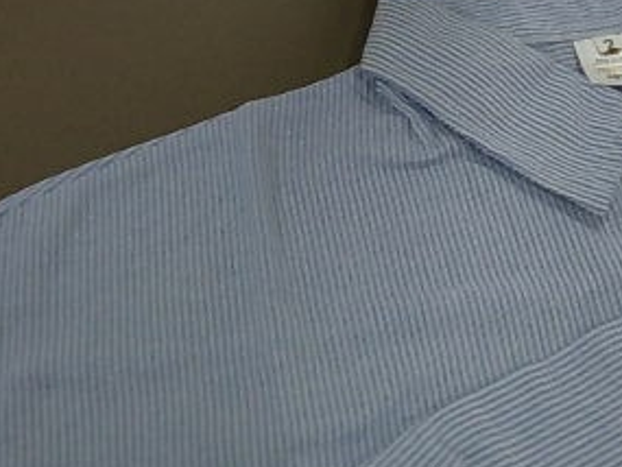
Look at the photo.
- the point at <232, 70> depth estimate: 391 millimeters
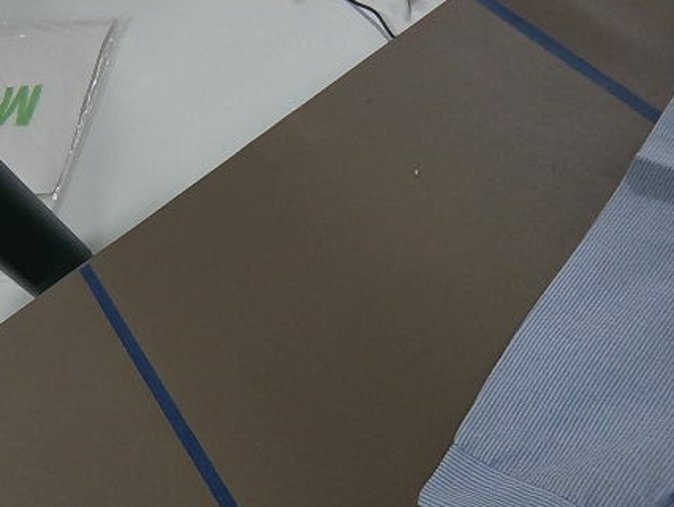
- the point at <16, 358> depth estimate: 562 millimeters
